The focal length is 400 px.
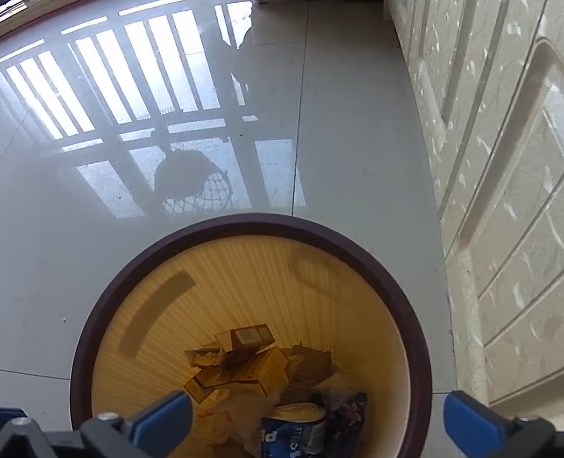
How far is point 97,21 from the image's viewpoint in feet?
4.04

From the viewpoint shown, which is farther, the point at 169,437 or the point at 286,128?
the point at 286,128

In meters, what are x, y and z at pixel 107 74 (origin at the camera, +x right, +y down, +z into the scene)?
(-0.476, -0.435, 0.965)

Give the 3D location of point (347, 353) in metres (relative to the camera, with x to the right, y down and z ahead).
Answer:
(0.067, 0.128, 0.395)

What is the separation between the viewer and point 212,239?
0.30 meters

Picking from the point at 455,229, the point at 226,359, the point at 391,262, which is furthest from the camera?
the point at 391,262

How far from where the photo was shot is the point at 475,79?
323 millimetres

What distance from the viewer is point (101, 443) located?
2.79 inches

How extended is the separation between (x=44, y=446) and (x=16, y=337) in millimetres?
663

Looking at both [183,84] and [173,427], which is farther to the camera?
[183,84]

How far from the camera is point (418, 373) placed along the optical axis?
8.57 inches

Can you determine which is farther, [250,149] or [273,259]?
[250,149]

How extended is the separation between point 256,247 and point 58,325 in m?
0.45

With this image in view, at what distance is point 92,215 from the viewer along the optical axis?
0.68 meters

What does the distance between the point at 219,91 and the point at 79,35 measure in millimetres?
826

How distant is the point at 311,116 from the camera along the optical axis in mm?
731

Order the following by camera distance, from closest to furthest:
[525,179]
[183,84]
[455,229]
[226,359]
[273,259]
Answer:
1. [525,179]
2. [273,259]
3. [226,359]
4. [455,229]
5. [183,84]

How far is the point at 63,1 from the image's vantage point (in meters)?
1.42

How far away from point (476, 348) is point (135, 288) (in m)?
0.30

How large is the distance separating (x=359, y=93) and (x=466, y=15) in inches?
16.74

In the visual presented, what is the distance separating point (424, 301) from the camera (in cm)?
50.1

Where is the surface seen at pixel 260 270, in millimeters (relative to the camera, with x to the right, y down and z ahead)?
(-18, 34, 334)

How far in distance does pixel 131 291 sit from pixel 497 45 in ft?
1.14
